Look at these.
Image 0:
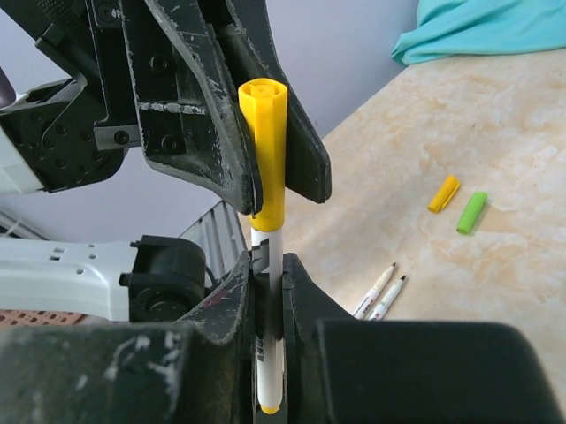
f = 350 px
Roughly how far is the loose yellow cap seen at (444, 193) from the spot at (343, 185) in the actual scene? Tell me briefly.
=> I get 14.8 cm.
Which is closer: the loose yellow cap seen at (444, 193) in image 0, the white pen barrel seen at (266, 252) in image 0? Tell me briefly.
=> The closer one is the white pen barrel.
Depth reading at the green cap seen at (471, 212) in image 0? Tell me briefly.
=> 30.9 cm, roughly.
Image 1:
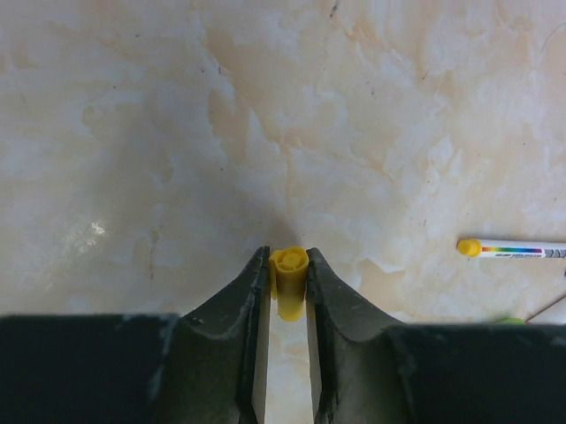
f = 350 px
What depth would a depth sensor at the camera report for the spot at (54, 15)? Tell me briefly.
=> 10.9 cm or so.
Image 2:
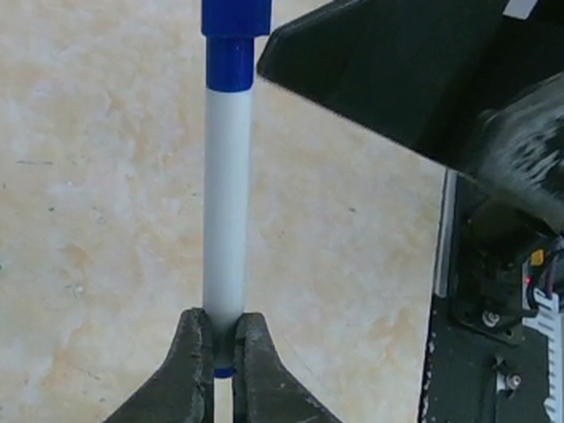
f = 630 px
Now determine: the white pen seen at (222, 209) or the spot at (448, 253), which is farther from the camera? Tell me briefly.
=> The spot at (448, 253) is the more distant one.
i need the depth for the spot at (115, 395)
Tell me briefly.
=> 37.8 cm or so.
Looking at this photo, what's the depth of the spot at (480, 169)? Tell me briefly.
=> The spot at (480, 169) sits about 10.5 cm away.
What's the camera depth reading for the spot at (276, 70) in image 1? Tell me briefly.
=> Approximately 14.0 cm.
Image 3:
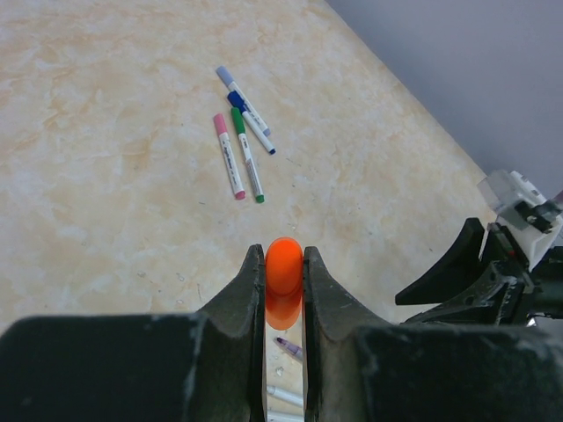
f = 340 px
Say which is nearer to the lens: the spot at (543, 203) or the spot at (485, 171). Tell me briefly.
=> The spot at (543, 203), it seems.
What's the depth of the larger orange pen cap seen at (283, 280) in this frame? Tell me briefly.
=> 12.6 cm or so.
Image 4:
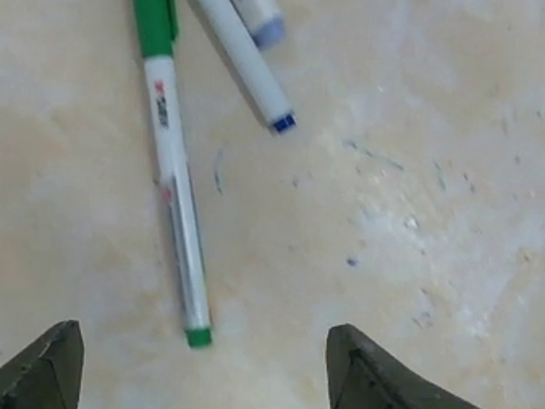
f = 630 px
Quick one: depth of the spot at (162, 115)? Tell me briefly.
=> I'd say 21.5 cm.
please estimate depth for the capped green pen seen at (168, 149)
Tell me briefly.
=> Somewhere near 21.7 cm.
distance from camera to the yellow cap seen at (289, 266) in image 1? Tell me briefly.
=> Roughly 12.5 cm.
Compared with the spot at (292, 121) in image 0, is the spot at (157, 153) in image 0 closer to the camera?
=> No
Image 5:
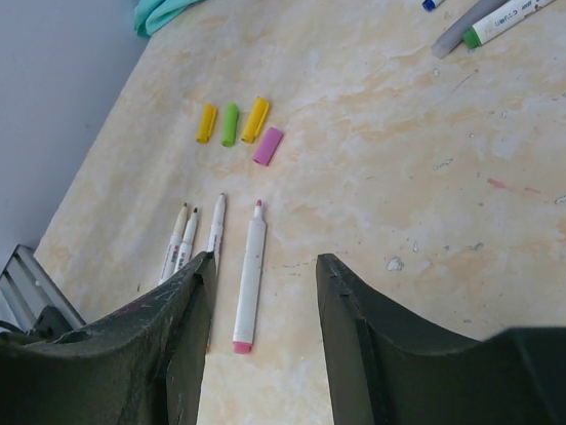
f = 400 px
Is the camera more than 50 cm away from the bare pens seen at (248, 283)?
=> No
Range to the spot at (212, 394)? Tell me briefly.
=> Somewhere near 26.9 cm.
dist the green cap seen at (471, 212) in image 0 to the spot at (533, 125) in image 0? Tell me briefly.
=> Estimated: 11.8 cm.
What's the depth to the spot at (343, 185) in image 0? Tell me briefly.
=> Its depth is about 46.5 cm.
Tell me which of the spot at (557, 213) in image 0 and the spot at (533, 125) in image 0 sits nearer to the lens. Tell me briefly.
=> The spot at (557, 213) in image 0, it seems.
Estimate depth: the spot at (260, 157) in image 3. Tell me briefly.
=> Roughly 47.0 cm from the viewpoint.
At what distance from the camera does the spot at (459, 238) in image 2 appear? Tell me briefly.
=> It's about 56.6 cm away.
